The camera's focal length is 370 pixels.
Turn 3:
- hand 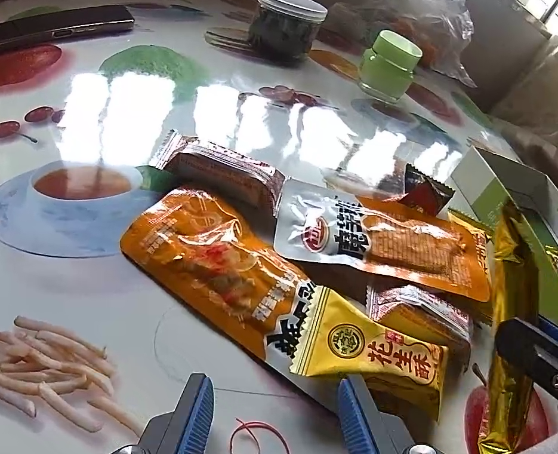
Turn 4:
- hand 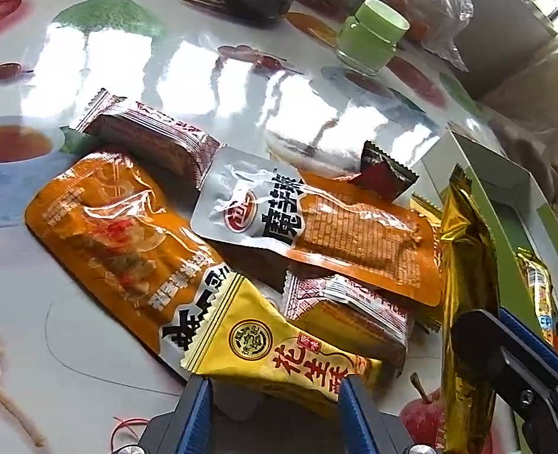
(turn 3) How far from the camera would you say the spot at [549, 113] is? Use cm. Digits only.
64.5
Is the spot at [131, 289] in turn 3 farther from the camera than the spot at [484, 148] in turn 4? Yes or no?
no
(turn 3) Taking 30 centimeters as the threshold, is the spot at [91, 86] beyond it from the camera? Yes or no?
no
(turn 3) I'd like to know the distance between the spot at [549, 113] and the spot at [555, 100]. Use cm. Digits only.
3.6
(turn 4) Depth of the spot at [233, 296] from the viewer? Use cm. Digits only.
12.7
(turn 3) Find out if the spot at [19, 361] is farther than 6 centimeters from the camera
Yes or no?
yes
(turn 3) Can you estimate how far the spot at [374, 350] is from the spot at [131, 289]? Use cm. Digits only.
10.0
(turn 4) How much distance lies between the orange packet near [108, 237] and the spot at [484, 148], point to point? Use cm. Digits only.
29.1
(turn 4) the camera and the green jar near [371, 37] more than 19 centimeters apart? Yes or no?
yes
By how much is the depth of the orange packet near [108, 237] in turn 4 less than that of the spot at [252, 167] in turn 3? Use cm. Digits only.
5.7
